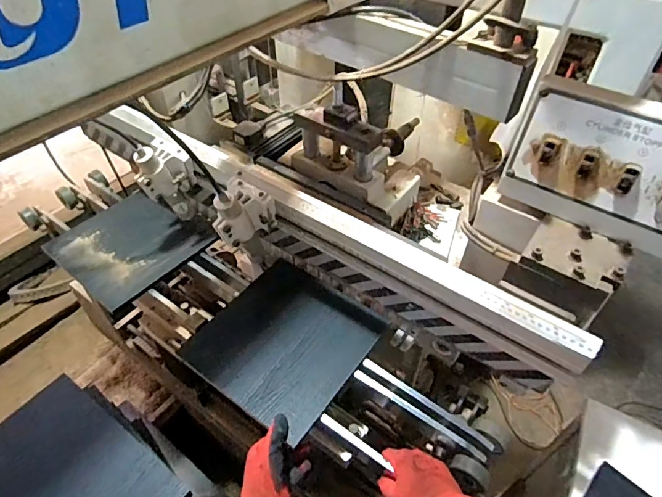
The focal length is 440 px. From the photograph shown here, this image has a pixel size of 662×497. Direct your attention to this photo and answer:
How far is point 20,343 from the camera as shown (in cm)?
178.8

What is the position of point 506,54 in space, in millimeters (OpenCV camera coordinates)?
(220, -243, 557)

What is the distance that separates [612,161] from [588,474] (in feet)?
1.667

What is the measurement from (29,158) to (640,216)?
2.251m

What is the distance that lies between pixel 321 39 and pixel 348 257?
35.8cm

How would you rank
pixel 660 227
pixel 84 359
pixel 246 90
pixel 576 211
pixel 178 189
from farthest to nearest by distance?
pixel 246 90 > pixel 84 359 > pixel 178 189 > pixel 576 211 > pixel 660 227

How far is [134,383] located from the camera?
1.592 meters

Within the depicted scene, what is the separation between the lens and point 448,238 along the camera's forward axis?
43.07 inches

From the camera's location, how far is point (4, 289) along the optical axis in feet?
6.033

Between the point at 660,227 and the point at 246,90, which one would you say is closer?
the point at 660,227

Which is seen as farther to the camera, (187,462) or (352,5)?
(187,462)

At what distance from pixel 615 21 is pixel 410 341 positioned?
0.725m

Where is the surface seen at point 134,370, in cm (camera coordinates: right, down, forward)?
(-71.6, 44.6, 162.1)

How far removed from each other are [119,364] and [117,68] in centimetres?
143.3

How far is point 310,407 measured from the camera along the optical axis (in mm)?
706

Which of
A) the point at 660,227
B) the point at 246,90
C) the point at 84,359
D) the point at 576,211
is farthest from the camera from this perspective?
the point at 246,90

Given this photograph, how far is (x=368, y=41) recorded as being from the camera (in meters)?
0.676

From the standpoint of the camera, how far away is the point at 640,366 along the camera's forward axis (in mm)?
1768

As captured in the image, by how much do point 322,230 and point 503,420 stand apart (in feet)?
4.285

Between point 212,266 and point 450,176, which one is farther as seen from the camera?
point 450,176

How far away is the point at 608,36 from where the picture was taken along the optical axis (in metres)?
0.873

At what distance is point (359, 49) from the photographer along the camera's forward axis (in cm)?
69.4

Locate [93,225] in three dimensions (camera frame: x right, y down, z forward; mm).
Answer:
(-526, -50, 983)
